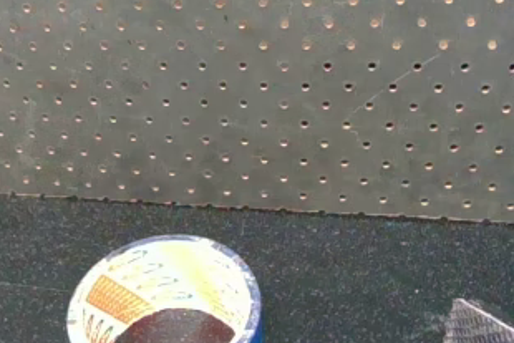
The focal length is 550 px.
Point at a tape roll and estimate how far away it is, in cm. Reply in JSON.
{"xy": [168, 294], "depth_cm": 30.3}
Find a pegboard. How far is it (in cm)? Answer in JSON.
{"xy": [397, 30], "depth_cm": 31.4}
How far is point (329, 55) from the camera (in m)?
0.33
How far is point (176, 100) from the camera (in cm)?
36.4
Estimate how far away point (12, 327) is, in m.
0.31
